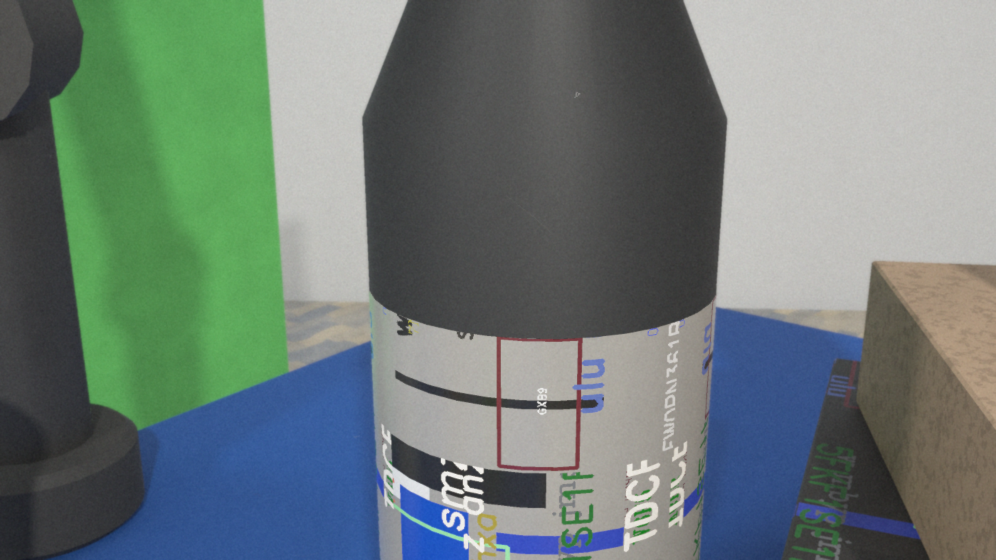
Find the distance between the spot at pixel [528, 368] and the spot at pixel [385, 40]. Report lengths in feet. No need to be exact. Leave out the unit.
9
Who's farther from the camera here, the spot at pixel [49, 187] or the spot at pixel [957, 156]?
spot at pixel [957, 156]
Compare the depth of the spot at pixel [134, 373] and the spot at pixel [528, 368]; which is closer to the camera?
spot at pixel [528, 368]
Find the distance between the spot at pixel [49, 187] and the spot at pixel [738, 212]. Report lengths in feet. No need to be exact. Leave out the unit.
8
